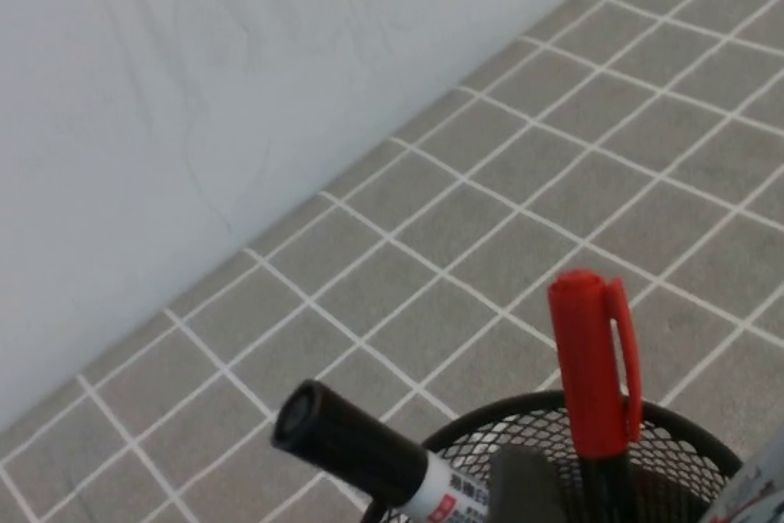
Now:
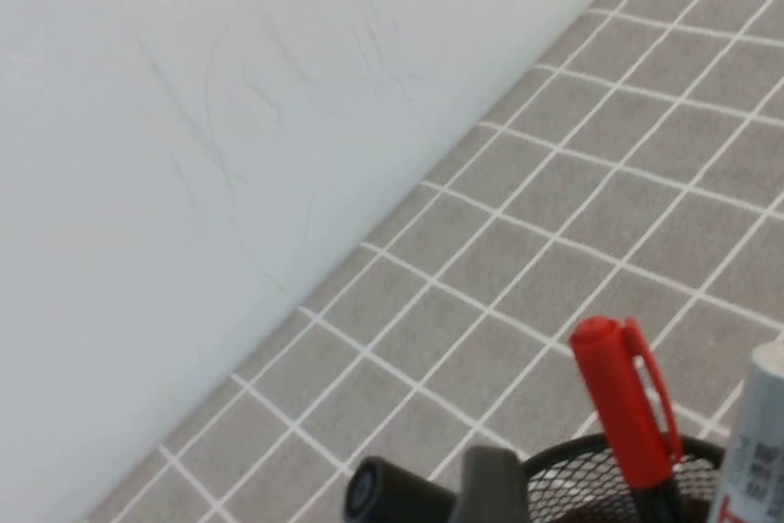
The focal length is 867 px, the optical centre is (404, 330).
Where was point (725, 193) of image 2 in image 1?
[697, 185]
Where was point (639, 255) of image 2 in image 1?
[603, 236]
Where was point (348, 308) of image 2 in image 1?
[296, 255]
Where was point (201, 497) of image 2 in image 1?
[117, 433]
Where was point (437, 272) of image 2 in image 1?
[394, 229]
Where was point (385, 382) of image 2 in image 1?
[326, 334]
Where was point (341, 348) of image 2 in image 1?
[284, 294]
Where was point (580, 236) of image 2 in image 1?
[546, 211]
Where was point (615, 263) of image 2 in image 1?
[577, 241]
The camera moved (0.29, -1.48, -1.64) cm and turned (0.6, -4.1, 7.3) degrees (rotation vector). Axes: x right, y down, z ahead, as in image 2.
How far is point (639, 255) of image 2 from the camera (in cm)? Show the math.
Match in image 1: (603, 236)
Lens distortion: small
Corrected for the turn = (603, 236) rotated by (-0.6, 4.1, -7.3) degrees = (656, 215)
Disparity in y = 215 - 255 = -40 px
Pixels from centre = 215 - 330 = -115 px
Depth = (focal length × move down - pixels from centre × move ahead) / disparity = (867 × (-1.48) - (-115) × (-1.64)) / (-40) = (-1283.16 - 188.6) / (-40) = -1471.76 / (-40) = 36.8 cm
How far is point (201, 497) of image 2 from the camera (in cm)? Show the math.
Match in image 1: (117, 433)
Lens distortion: small
Corrected for the turn = (117, 433) rotated by (-0.6, 4.1, -7.3) degrees = (199, 471)
Disparity in y = 471 - 497 = -26 px
Pixels from centre = 471 - 330 = 141 px
Depth = (focal length × move down - pixels from centre × move ahead) / disparity = (867 × (-1.48) - 141 × (-1.64)) / (-26) = (-1283.16 - (-231.24)) / (-26) = -1051.92 / (-26) = 40.5 cm
